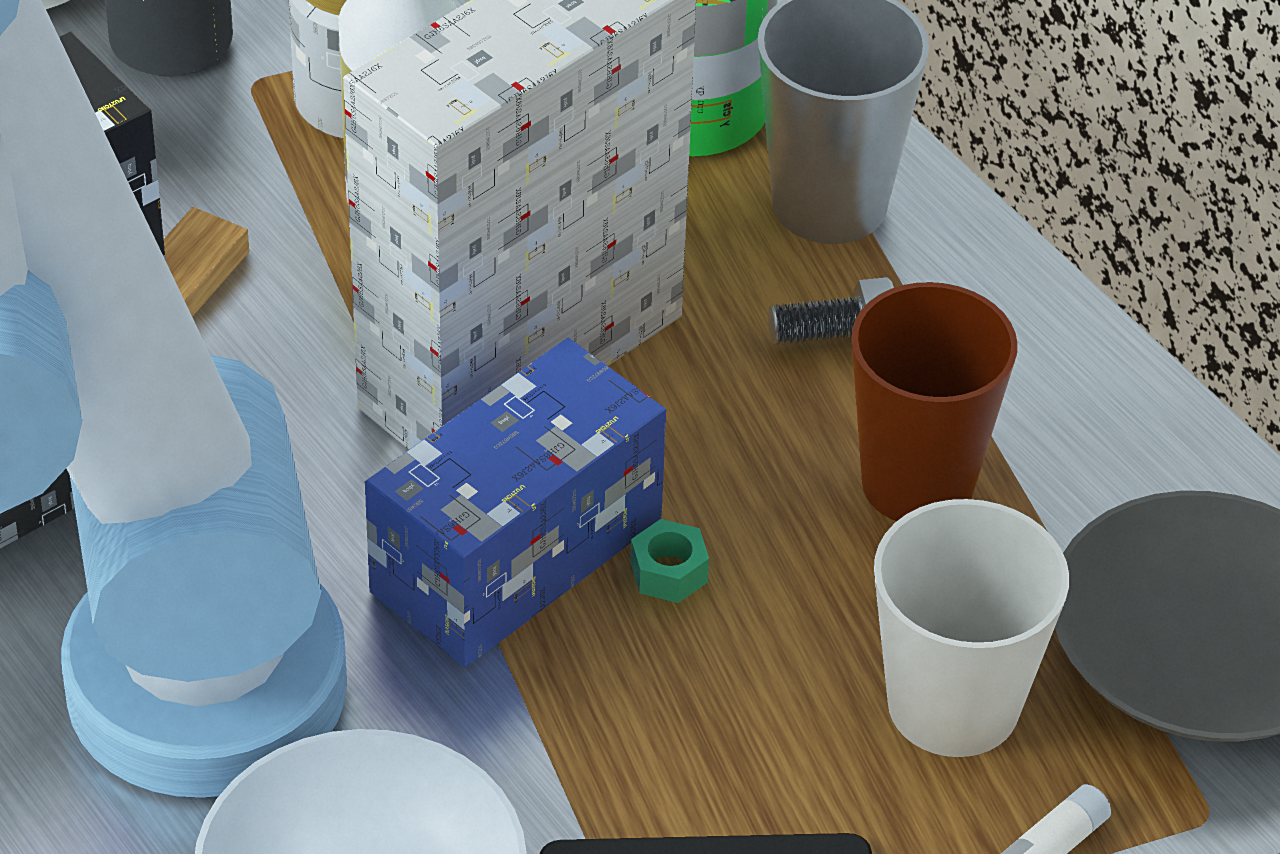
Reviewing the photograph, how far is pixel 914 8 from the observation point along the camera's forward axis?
253.5cm

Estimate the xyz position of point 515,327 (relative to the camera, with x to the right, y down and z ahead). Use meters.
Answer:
(-0.057, -0.046, 1.753)

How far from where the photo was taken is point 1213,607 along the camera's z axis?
1.735 meters

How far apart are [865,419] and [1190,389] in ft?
0.630

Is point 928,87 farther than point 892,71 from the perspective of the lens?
Yes

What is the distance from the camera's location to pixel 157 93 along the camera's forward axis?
1.957 meters

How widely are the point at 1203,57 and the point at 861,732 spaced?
0.733m

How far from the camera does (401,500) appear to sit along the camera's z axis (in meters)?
1.669

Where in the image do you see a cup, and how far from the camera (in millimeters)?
(836, 135), 1827 millimeters

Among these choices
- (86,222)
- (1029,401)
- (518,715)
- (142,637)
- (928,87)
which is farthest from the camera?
(928,87)

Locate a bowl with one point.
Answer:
[1180,613]

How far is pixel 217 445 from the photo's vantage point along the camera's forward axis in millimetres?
1545

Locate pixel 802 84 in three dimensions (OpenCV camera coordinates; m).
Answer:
(0.081, -0.170, 1.891)

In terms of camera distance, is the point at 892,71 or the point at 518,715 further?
the point at 892,71

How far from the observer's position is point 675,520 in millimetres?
1768

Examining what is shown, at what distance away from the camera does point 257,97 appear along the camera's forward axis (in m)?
1.956

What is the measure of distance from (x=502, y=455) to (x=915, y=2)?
3.031ft

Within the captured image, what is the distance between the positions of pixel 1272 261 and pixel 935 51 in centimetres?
32.8

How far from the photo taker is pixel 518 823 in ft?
5.284
